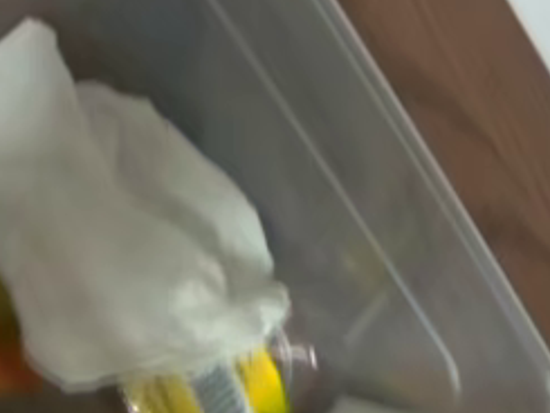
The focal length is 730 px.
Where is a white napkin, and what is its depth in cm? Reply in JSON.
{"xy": [113, 223], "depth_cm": 20.1}
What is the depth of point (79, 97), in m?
0.21
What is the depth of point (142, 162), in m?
0.21
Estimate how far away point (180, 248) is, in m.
0.21
